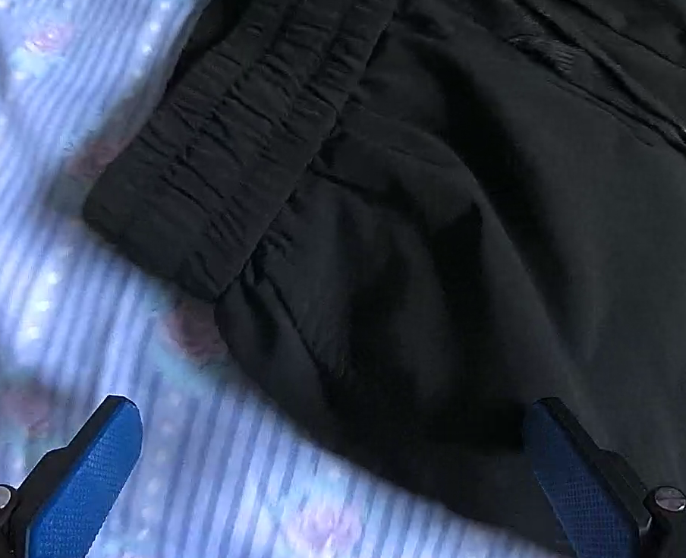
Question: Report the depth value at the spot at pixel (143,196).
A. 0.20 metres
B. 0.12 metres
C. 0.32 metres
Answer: B

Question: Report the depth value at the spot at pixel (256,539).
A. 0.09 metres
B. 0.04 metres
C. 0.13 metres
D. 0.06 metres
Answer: C

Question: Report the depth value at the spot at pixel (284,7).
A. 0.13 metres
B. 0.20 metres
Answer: A

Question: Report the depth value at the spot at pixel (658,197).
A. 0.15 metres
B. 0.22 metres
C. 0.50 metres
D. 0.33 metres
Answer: A

